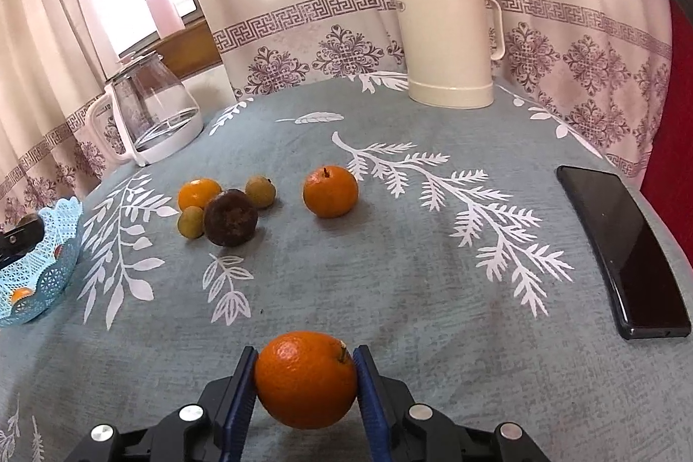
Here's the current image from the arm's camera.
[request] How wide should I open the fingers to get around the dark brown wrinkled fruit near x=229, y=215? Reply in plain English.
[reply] 4.0 centimetres or so.
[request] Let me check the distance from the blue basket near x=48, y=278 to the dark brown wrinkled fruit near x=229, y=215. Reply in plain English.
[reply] Close to 21.0 centimetres.
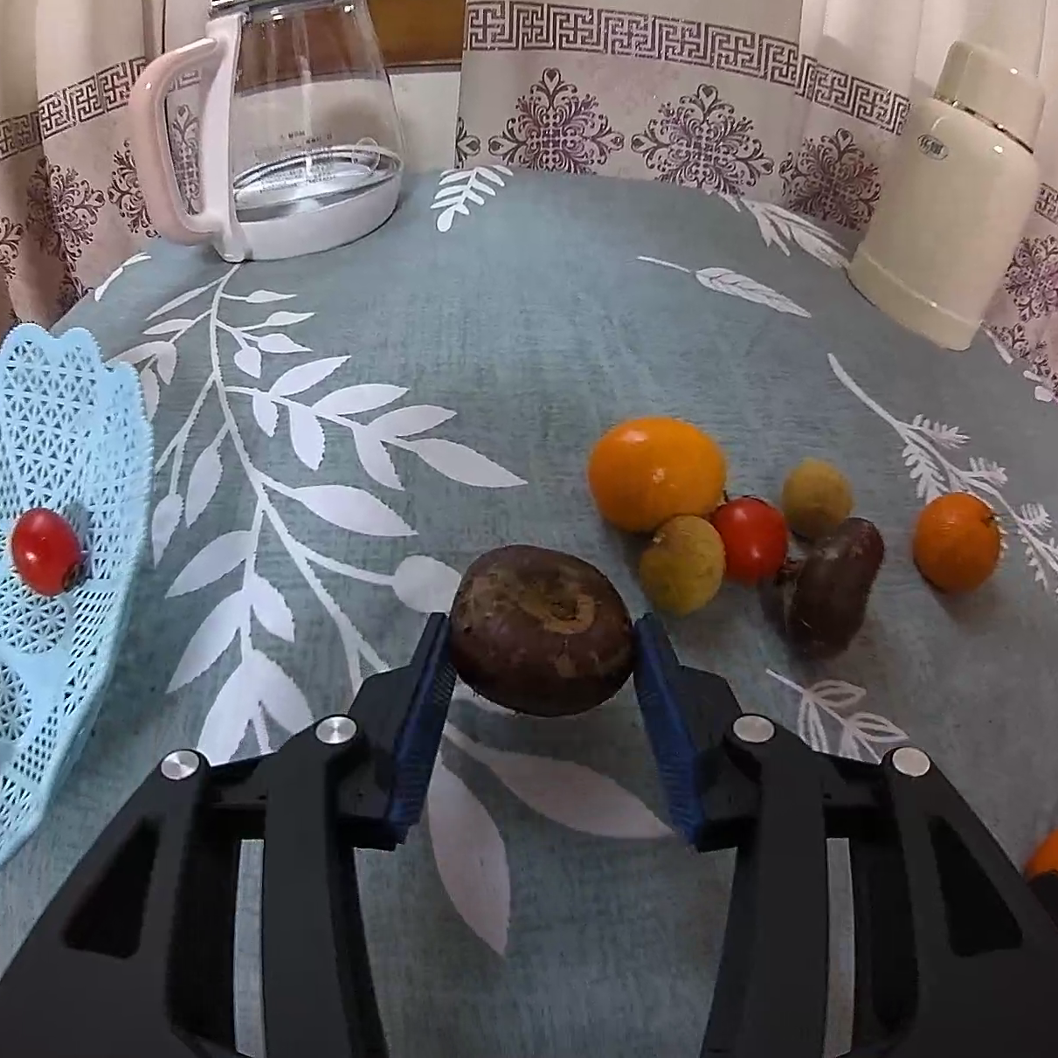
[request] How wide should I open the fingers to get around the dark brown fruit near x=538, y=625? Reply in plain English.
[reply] 3.9 centimetres or so.
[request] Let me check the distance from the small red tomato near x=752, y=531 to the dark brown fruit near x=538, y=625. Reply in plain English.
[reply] Close to 8.2 centimetres.
